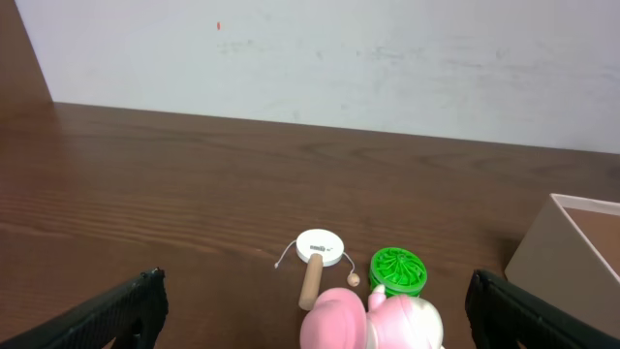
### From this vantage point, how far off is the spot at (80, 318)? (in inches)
around 2.6 in

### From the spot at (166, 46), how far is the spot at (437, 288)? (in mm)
around 572 mm

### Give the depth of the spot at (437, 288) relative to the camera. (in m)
around 0.303 m

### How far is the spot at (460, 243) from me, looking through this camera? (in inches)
around 14.1 in

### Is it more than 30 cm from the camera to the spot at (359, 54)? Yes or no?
yes

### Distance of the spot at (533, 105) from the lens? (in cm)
around 55.4 cm

